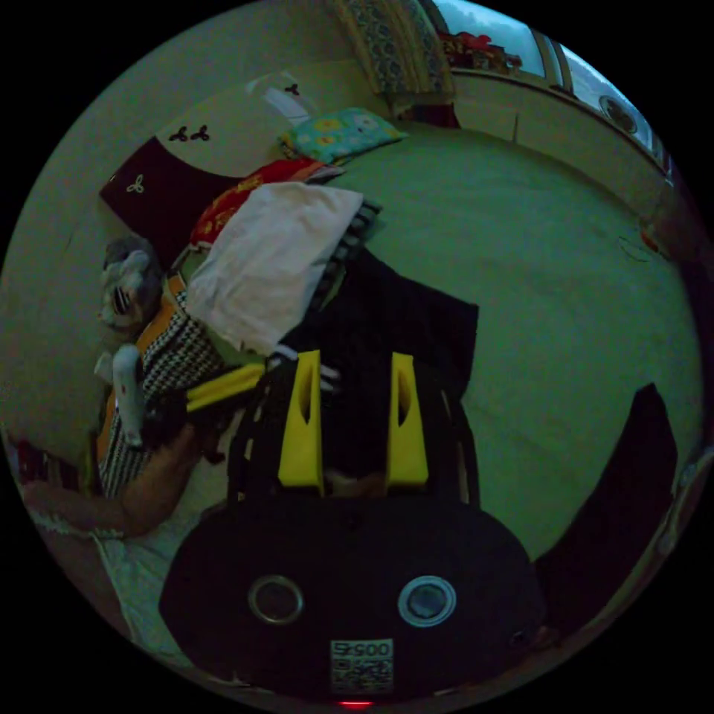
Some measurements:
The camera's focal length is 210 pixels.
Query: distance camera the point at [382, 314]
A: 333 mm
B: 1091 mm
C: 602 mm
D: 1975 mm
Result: A: 333 mm
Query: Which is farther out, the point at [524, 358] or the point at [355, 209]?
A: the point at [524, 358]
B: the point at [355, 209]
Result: B: the point at [355, 209]
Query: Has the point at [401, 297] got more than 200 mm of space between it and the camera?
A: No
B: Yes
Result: B: Yes
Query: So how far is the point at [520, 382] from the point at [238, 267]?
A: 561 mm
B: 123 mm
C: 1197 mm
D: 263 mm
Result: A: 561 mm
